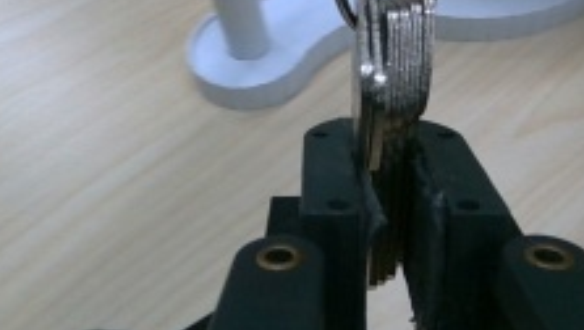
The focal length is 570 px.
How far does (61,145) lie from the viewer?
26.3 cm

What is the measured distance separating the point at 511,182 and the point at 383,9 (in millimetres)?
154

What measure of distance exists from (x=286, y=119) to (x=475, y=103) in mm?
84

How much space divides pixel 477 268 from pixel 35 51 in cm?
28.2

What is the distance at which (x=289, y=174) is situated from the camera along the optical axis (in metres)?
0.238

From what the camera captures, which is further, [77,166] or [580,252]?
[77,166]

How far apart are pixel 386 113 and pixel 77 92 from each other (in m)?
0.222

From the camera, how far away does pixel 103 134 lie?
26.3cm

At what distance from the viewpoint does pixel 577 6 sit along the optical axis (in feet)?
0.848

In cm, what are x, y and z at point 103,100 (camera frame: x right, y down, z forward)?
(-8.9, -3.1, 27.4)

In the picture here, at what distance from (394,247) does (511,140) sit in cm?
15.1

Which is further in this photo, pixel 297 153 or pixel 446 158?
pixel 297 153

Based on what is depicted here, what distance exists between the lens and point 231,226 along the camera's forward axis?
22.8 centimetres

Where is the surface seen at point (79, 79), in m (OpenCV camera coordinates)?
(-0.104, -0.042, 0.284)

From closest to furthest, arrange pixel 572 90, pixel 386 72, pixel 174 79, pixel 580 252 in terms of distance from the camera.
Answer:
1. pixel 580 252
2. pixel 386 72
3. pixel 572 90
4. pixel 174 79

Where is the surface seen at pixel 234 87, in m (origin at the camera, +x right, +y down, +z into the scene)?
(-0.025, -0.034, 0.251)

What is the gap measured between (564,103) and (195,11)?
0.189m

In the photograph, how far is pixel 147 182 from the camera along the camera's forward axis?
0.246 m

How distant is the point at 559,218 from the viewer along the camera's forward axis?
0.210 metres

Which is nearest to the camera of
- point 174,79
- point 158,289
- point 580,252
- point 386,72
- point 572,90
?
point 580,252

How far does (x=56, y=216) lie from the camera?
9.55 inches

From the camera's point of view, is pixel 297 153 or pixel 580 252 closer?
pixel 580 252

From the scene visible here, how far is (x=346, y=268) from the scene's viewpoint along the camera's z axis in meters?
0.082
